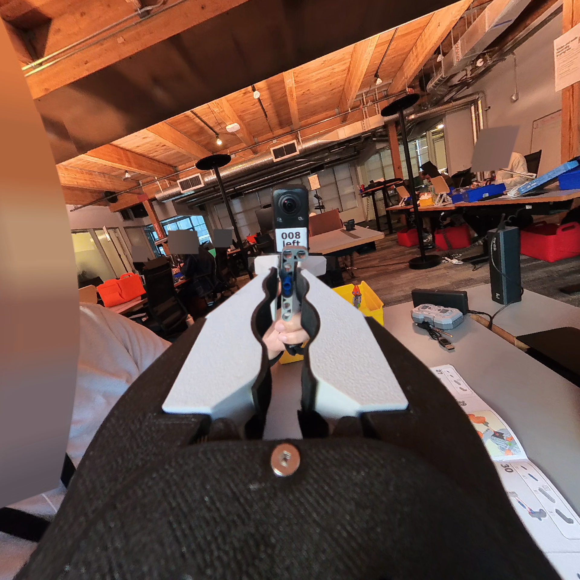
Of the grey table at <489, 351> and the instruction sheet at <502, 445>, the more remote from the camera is the grey table.
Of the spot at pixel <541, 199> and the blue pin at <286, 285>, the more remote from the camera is the spot at pixel <541, 199>.
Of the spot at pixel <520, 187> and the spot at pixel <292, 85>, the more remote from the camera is the spot at pixel <292, 85>.
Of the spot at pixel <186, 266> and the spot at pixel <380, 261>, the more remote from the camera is the spot at pixel <380, 261>.
